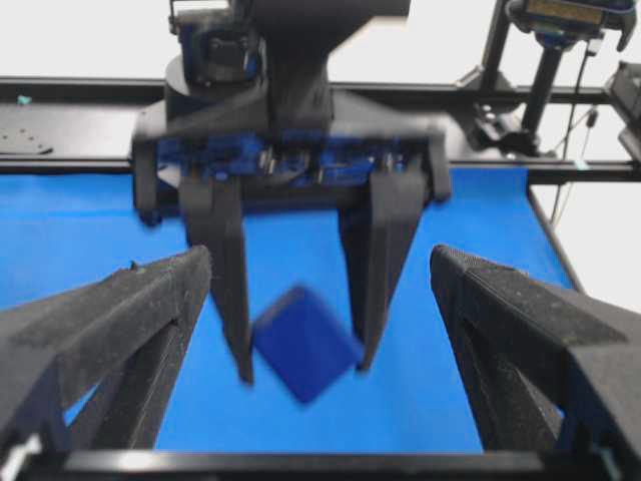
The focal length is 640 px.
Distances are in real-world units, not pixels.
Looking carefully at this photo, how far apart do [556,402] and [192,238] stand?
179mm

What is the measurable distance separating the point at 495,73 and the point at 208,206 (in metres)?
0.634

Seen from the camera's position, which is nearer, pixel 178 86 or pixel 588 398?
pixel 588 398

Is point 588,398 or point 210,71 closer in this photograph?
point 588,398

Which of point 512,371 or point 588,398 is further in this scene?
point 512,371

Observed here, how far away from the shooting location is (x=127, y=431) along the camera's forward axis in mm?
125

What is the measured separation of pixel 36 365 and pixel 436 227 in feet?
1.796

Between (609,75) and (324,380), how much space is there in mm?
795

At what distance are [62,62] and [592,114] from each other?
68.3 cm

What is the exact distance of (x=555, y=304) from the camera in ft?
0.361

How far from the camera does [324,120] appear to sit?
9.74 inches

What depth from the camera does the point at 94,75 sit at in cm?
76.8

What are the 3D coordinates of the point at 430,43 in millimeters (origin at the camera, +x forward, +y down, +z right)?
(932, -282, 176)

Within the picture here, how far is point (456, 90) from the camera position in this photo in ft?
2.606

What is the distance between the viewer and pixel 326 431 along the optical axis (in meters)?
0.444

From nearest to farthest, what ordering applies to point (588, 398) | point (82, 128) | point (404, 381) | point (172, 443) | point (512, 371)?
point (588, 398) < point (512, 371) < point (172, 443) < point (404, 381) < point (82, 128)

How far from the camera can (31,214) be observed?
590 mm

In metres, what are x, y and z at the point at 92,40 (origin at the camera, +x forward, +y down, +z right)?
(0.890, -0.274, -0.304)

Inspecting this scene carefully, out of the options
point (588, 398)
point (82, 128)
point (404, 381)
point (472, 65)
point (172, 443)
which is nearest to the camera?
point (588, 398)

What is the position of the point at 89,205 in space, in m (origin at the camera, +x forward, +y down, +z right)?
(0.604, -0.029, -0.209)

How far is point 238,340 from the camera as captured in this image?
0.249 meters

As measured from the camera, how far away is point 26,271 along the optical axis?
1.766 ft
